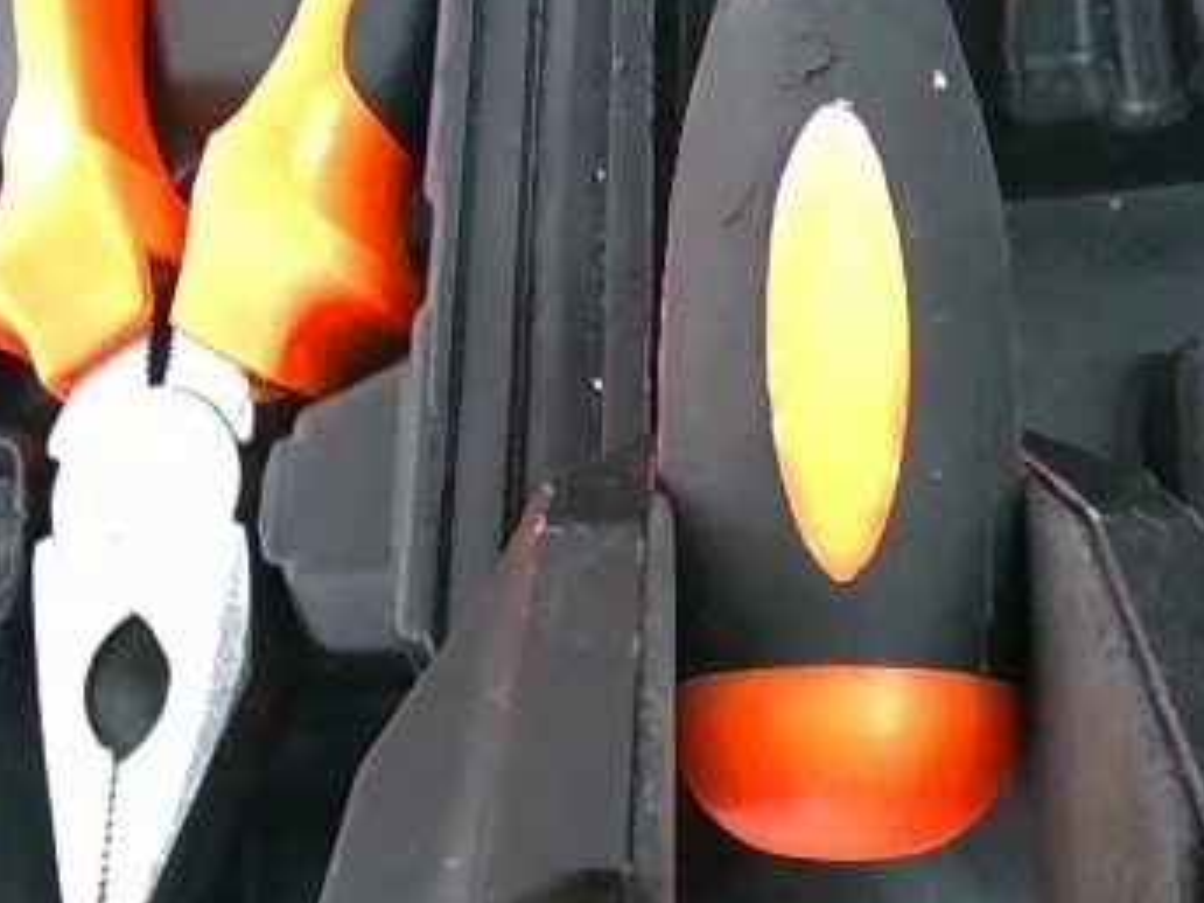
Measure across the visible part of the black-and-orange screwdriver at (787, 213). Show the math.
True size ≈ 2.1 cm
Edge pixels: (670, 213), (999, 213)
Size in pixels = 999 - 670 = 329 px
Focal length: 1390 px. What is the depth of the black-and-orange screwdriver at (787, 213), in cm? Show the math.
Depth = focal length * true size / size in pixels = 1390 * 2.1 / 329 = 8.9 cm
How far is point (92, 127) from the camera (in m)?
0.132
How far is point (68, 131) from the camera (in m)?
0.131
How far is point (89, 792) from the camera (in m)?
0.113
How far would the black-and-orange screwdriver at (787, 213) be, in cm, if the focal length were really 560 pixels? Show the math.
Depth = focal length * true size / size in pixels = 560 * 2.1 / 329 = 3.6 cm
